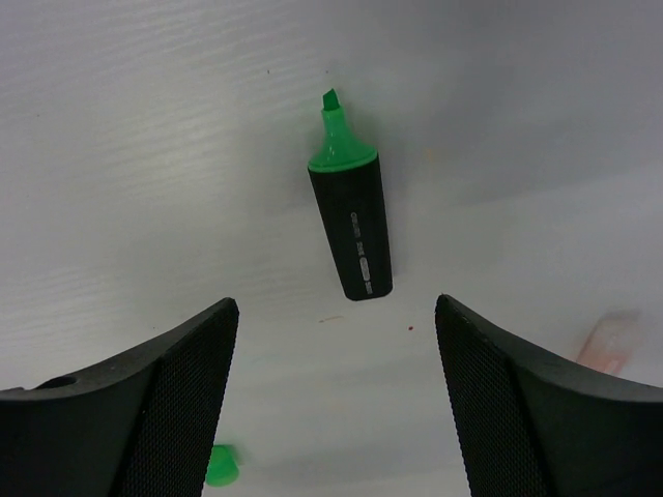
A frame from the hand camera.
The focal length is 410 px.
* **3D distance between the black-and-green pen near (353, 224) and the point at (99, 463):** 12.0cm
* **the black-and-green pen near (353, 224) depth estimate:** 16.7cm
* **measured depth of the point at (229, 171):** 16.8cm
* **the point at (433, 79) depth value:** 14.7cm
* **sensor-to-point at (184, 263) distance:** 19.6cm
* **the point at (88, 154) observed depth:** 16.1cm
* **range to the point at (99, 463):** 6.5cm
